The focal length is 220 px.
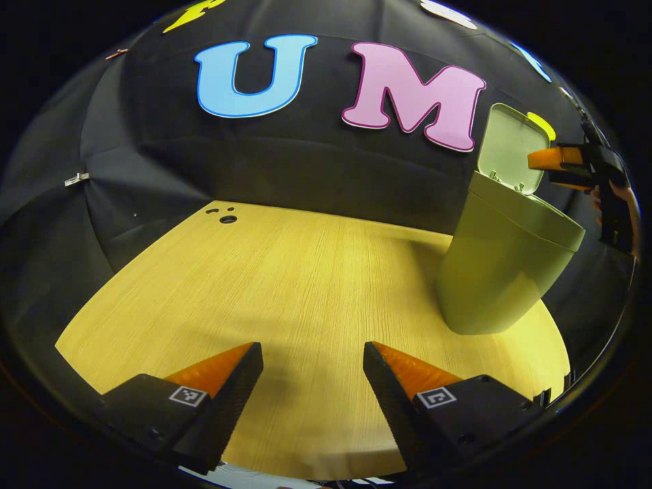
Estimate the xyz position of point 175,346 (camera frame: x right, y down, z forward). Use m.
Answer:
(-0.216, 0.169, 0.226)

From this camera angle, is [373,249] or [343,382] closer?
[343,382]

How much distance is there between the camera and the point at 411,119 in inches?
16.54

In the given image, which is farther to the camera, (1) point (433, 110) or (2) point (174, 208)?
(2) point (174, 208)

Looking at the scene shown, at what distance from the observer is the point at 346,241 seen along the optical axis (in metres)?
0.564

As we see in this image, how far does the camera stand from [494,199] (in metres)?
0.238

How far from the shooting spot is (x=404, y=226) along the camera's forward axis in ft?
2.147

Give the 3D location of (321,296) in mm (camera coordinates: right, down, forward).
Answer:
(-7, 105, 378)

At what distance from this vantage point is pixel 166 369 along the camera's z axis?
0.187 m

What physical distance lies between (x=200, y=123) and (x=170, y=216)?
372 mm

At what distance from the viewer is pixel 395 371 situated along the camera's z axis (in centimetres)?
10.1

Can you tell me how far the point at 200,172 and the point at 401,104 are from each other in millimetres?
608

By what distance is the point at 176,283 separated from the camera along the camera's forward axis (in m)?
0.341

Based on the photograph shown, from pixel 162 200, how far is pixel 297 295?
59.7 cm

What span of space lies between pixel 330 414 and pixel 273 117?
0.667 m

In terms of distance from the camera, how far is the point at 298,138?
491 mm

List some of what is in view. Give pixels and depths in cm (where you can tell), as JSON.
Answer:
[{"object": "pale wood table", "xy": [284, 285], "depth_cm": 39.0}, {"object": "bin", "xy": [504, 271]}]

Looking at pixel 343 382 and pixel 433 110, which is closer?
pixel 343 382
